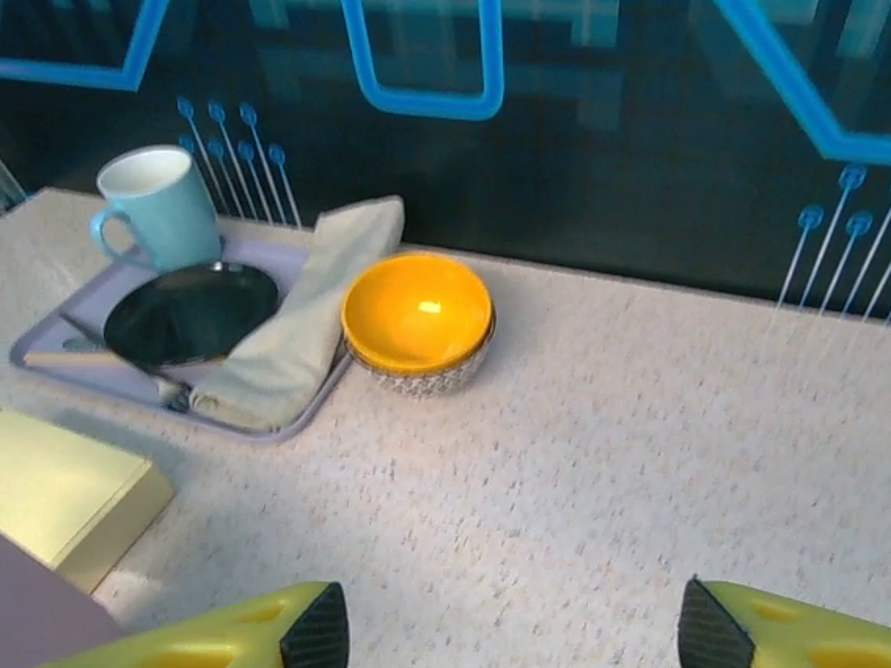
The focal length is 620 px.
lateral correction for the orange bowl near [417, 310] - left
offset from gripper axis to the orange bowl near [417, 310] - 73 millimeters to the left, then 93 millimeters down
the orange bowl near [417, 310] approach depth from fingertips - 397 millimeters
